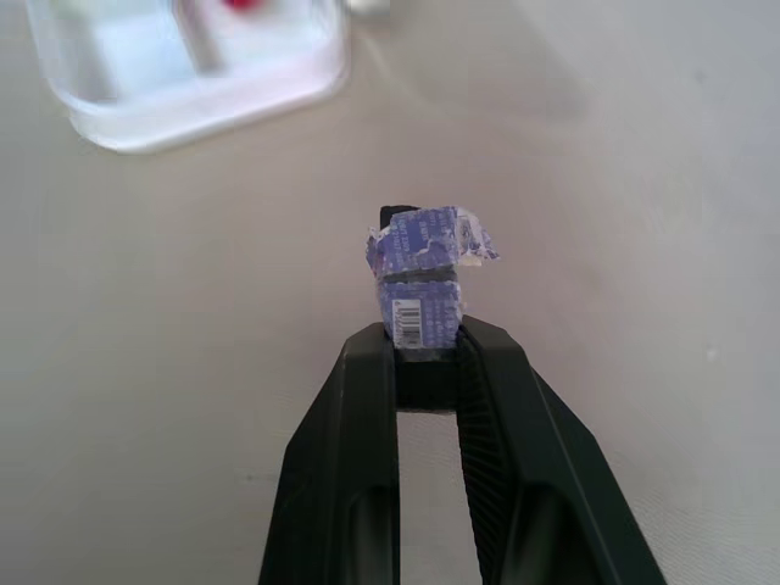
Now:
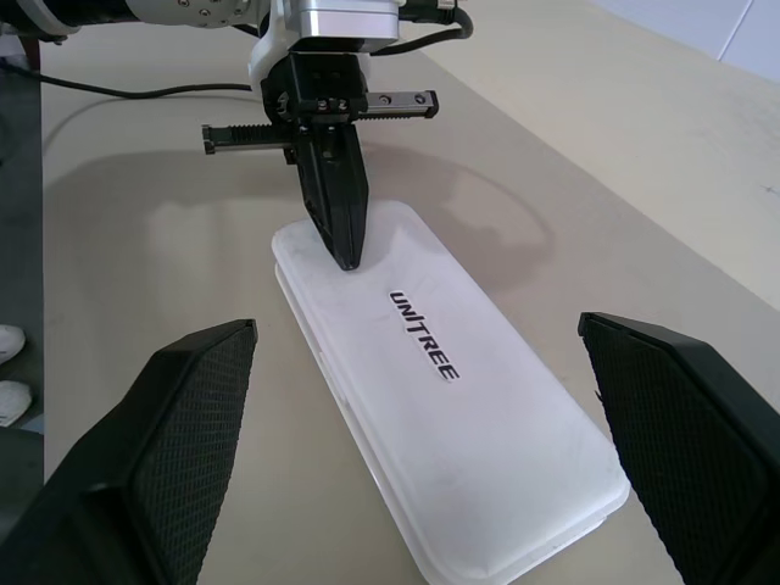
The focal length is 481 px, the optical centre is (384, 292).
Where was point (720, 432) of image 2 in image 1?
on the gripper
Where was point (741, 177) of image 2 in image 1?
out of view
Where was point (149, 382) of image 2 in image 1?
on the gripper
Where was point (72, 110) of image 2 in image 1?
out of view
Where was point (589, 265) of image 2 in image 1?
out of view
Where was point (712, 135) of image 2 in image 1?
out of view
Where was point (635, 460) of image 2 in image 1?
on the gripper
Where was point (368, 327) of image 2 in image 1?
out of view
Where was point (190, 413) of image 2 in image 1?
on the gripper
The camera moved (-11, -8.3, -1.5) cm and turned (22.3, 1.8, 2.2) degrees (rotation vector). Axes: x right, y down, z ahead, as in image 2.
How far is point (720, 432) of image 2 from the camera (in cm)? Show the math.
In image 1: it moves with the camera, so can't triangulate
Depth by eye: about 6.2 cm
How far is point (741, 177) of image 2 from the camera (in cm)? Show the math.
In image 1: out of view, so can't triangulate
Depth by eye: about 38.0 cm
